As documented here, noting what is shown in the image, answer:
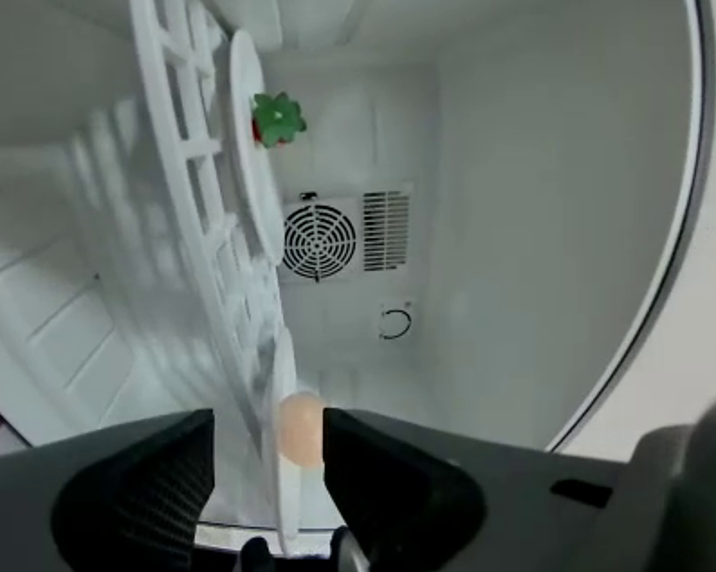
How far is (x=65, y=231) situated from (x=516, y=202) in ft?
1.29

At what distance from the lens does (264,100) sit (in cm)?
15.9

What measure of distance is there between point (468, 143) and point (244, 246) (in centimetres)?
20.2

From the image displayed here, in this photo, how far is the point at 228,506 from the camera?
199 millimetres

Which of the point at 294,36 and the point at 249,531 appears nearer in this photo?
the point at 294,36

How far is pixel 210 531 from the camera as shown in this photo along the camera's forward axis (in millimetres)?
179

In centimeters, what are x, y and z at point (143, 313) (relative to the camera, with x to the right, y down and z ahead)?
(-27.0, 3.7, 27.4)

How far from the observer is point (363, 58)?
0.20m

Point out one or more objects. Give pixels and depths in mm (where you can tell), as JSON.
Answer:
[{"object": "white wire shelf", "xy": [192, 183]}, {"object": "green knob", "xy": [278, 116], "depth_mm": 162}, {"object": "white plate", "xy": [278, 428]}, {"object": "round fan grille", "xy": [325, 239], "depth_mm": 274}]

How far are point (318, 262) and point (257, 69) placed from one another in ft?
0.62

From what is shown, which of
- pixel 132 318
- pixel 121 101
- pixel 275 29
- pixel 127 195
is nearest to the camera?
pixel 275 29

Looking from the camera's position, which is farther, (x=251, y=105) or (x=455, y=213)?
(x=455, y=213)

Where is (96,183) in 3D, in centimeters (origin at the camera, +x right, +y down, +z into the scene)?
(-26.7, -11.4, 18.9)

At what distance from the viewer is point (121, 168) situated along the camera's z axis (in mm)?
196

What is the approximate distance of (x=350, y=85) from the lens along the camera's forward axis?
0.717ft

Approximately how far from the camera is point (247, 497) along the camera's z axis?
210mm

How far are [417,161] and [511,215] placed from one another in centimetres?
11.3

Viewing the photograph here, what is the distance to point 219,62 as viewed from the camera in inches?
3.83
